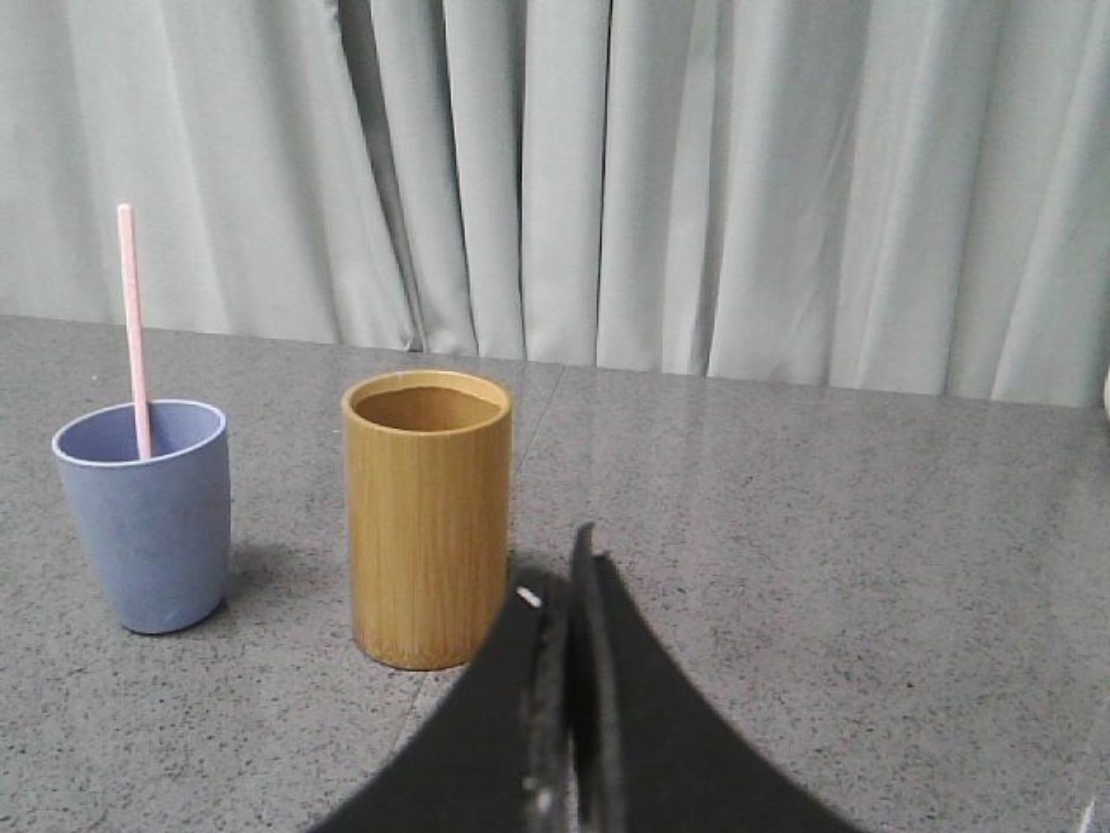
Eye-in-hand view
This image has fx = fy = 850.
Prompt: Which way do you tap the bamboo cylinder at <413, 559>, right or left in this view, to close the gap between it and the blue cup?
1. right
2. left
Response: 2.

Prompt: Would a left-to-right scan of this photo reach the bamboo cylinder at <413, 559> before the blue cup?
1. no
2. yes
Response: 1.

